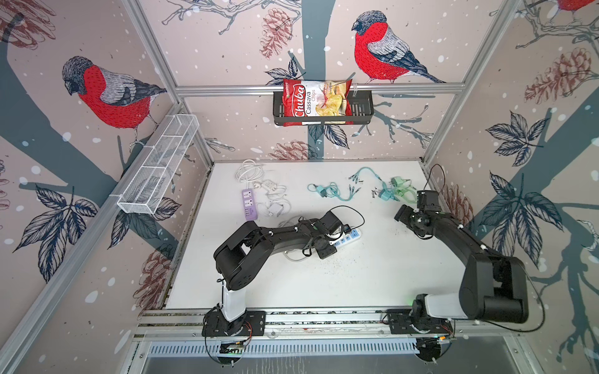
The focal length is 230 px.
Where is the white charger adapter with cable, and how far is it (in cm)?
(278, 204), 103.4 cm
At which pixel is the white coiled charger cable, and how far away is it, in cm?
(252, 172), 118.7 cm
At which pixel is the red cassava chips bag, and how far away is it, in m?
(301, 98), 0.907 m
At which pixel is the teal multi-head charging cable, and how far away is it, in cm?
(355, 177), 116.3 cm
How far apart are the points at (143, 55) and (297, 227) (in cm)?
82.1
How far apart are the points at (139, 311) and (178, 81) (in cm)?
87.4
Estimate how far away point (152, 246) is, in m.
0.830
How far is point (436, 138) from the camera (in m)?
1.167
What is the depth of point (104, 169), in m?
0.644
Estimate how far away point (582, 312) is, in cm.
56.6
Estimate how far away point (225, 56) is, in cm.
89.6
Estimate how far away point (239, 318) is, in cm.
64.8
